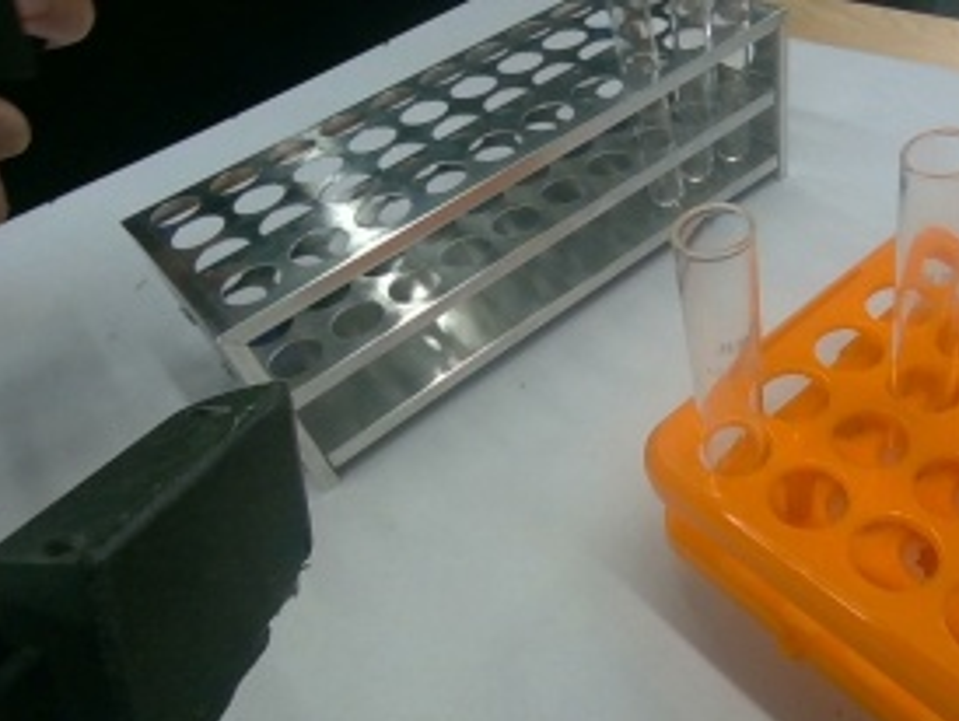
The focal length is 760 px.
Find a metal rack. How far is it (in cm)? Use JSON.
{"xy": [400, 236], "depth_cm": 23.5}
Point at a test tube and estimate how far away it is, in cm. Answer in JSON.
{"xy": [946, 155], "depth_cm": 14.0}
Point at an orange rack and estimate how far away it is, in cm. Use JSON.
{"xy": [834, 533], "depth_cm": 16.4}
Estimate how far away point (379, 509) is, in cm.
25.6
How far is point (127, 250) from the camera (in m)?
0.410
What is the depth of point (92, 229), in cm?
43.3
